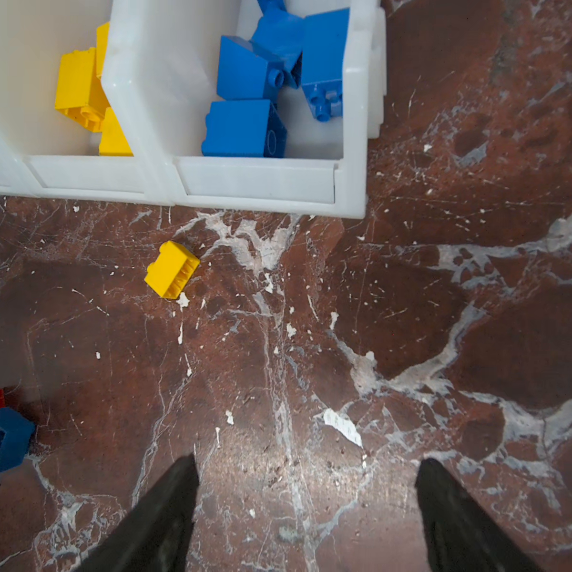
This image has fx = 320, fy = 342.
Query: Should someone who says the yellow lego located at 169,272 appears left of the gripper in the wrist camera view be corrected? Format: JSON
Result: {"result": "no"}
Query: If this image were rotated 180 degrees, on which side of the small blue studded plastic brick located at 245,129 would the yellow brick located at 112,146 be, right or left? Format: JSON
Result: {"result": "right"}
Query: Reading across the image the way English is read, which one comes later, the small blue studded plastic brick located at 245,129 or the yellow brick located at 112,146? Format: JSON
Result: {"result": "the small blue studded plastic brick"}
Query: If the photo were a map with north at the top, would the yellow lego located at 169,272 be south of the small blue studded plastic brick located at 245,129? Format: JSON
Result: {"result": "yes"}
Query: If the items were numbered upward starting from the bottom of the picture, which of the yellow brick located at 112,146 or the yellow lego located at 169,272 gets the smaller number? Format: JSON
Result: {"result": "the yellow lego"}
